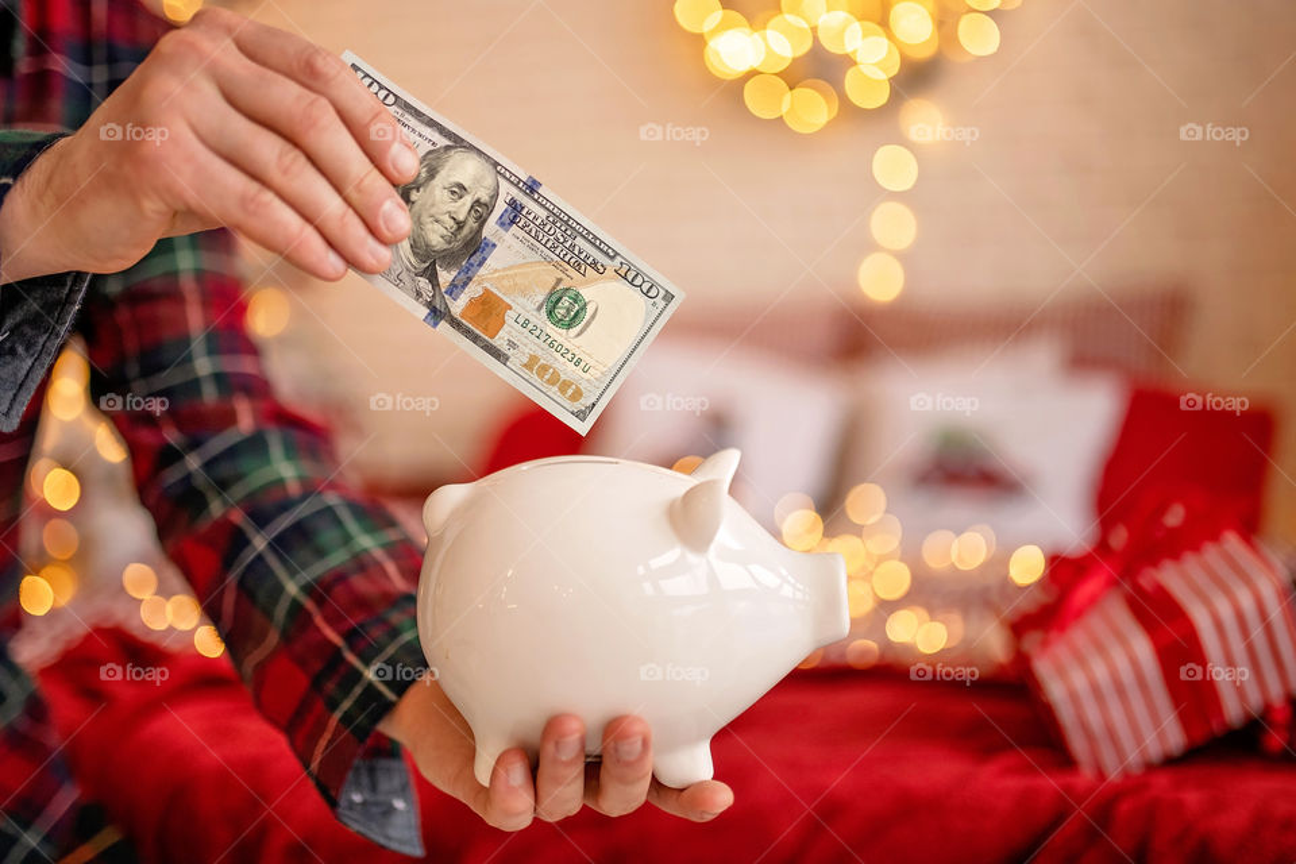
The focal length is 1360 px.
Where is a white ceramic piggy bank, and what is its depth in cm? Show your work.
Location: (613, 604)
Endpoints: (419, 596), (848, 616)
Size in pixels = √((848 - 419)² + (616 - 596)²) = 429 px
Actual size ≈ 14.1 cm
Distance from the camera = focal length × actual size / size in pixels = 1360 × 14.1 / 429 = 44.7 cm
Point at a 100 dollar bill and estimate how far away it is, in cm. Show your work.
Location: (516, 270)
Endpoints: (343, 54), (621, 381)
Size in pixels = √((621 - 343)² + (381 - 54)²) = 429 px
Actual size ≈ 17.1 cm
Distance from the camera = focal length × actual size / size in pixels = 1360 × 17.1 / 429 = 54.2 cm
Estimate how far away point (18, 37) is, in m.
0.58
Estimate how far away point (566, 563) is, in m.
0.44
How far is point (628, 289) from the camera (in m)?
0.55
